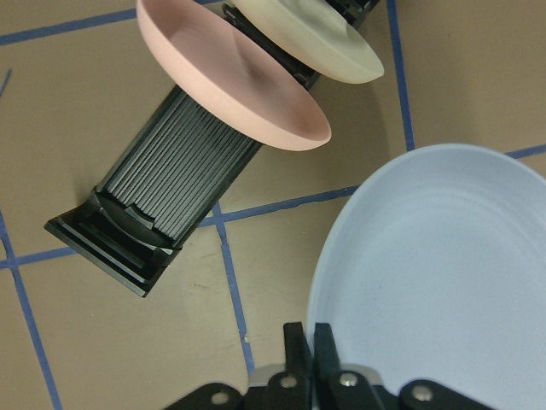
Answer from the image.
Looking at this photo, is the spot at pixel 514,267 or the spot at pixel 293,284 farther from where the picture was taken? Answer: the spot at pixel 293,284
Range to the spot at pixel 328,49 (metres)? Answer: 0.273 m
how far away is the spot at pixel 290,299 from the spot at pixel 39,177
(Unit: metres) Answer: 0.320 m
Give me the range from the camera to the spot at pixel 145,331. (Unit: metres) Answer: 0.477 m
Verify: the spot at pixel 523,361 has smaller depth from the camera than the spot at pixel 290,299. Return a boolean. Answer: true
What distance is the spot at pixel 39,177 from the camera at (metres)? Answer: 0.440 m
